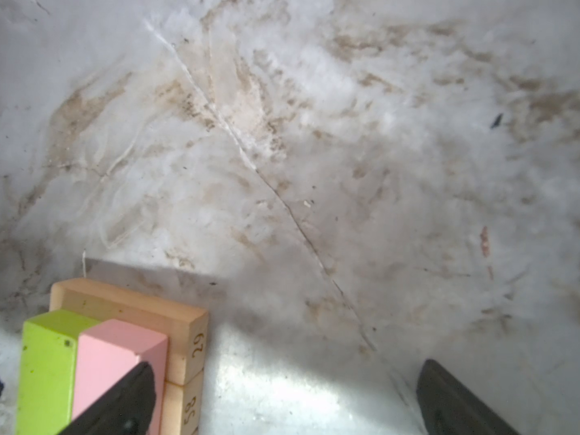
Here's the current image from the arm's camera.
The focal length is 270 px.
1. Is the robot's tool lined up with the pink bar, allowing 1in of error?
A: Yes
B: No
B: No
